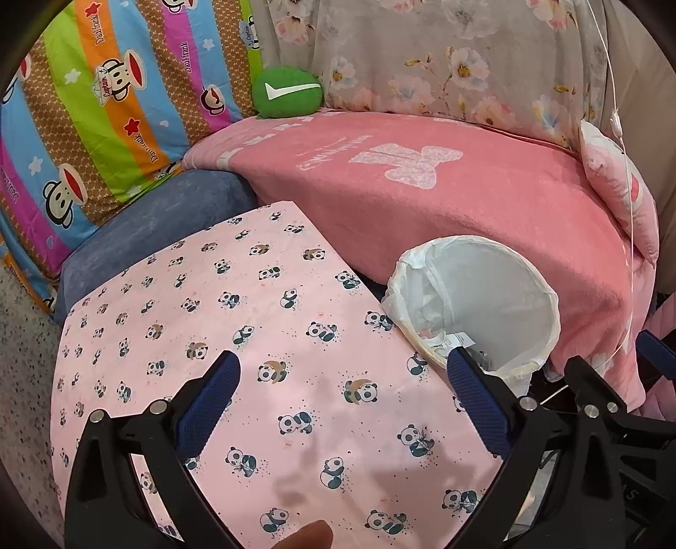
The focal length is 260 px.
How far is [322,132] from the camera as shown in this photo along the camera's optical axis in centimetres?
76.3

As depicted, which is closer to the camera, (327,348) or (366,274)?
(327,348)

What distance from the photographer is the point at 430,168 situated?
1.674 feet

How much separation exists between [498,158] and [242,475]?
2.639 feet

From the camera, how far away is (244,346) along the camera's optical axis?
295mm

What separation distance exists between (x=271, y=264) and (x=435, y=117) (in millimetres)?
925

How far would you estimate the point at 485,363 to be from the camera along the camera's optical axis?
1.406 ft

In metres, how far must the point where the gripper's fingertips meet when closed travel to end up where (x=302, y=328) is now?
0.187

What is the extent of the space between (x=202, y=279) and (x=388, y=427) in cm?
35.1

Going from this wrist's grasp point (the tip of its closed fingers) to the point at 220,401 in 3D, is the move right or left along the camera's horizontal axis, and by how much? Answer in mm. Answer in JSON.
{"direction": "left", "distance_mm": 50}

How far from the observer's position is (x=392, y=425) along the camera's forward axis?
0.719ft

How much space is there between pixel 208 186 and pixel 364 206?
1.738ft

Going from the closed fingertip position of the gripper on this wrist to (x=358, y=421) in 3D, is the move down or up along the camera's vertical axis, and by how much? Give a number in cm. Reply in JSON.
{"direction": "down", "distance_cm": 10.6}

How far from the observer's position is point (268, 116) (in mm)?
1048

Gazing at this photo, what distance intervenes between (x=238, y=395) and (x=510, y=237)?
1.467ft

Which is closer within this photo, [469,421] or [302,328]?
[469,421]

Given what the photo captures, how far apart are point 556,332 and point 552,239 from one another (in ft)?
0.603

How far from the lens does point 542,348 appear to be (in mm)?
237

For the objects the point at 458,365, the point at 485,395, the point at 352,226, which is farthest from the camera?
the point at 352,226

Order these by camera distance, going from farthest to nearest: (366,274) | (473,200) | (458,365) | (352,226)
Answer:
(366,274)
(352,226)
(473,200)
(458,365)

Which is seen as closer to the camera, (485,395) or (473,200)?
(485,395)

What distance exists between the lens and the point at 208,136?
2.963 feet

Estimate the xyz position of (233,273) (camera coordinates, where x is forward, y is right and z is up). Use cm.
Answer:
(38.9, -17.7, 0.6)

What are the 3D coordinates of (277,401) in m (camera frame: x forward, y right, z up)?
(0.245, -0.070, -0.131)

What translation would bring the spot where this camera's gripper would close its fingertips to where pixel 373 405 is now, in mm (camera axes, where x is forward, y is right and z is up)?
(106, 29, -93)

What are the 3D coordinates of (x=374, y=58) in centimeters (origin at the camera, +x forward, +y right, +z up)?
(77.9, 12.4, 88.8)

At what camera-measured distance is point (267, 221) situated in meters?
0.484
